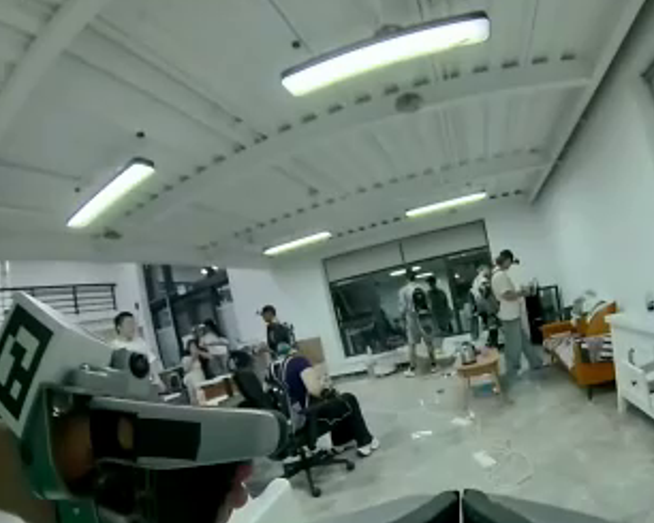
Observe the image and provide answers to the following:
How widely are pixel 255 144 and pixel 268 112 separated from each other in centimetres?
48.1

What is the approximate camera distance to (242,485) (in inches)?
6.84

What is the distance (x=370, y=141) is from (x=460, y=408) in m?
2.91

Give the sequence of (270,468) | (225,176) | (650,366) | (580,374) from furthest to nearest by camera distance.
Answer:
(225,176)
(270,468)
(580,374)
(650,366)

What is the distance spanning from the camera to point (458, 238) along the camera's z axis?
4.62 metres

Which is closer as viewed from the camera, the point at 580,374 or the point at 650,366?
the point at 650,366

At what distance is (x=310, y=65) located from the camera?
71.97 inches

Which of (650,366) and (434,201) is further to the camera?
(434,201)

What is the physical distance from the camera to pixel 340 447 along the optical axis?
2.64m

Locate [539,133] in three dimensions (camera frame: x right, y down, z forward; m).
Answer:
(2.329, -1.666, 3.245)

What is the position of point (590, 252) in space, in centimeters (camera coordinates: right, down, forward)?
(287.5, -23.9, 284.0)

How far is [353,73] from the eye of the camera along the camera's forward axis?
74.44 inches

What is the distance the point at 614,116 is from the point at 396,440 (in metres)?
3.42

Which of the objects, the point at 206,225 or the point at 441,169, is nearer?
the point at 441,169

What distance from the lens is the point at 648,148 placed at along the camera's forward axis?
4.917 ft

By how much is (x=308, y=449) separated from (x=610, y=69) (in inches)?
156.03

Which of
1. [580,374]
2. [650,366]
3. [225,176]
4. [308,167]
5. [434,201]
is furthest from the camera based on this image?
[434,201]

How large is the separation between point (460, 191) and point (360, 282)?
2.04 meters

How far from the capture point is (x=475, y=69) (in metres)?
2.28

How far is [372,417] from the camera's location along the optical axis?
134.57 inches

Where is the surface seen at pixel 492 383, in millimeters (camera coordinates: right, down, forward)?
(1871, 1414, 3241)

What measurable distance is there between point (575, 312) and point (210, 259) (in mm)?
5297

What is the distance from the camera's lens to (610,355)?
6.013 feet
